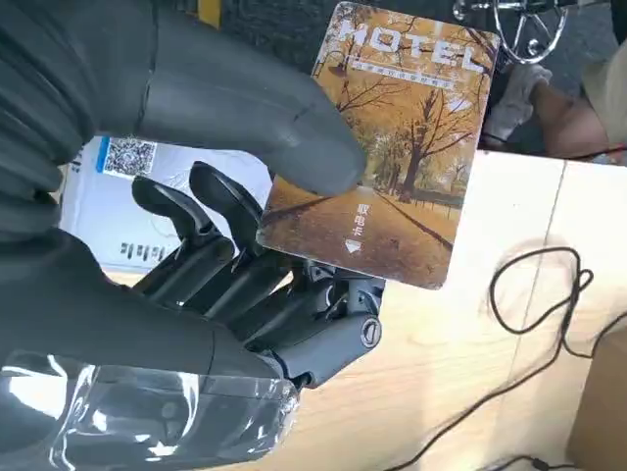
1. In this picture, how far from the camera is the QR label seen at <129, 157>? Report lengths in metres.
About 0.23 m.
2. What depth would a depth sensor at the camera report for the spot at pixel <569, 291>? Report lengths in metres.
About 0.50 m.
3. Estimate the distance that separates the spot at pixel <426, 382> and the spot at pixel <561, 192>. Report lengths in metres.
About 0.25 m.
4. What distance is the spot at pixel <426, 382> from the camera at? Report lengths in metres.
About 0.44 m.
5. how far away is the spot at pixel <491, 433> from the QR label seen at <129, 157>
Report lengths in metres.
About 0.52 m.
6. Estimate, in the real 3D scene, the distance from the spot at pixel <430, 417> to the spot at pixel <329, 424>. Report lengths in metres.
About 0.14 m.
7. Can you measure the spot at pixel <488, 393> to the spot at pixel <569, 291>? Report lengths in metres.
About 0.16 m.
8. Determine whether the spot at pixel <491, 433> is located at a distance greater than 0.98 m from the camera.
Nope.
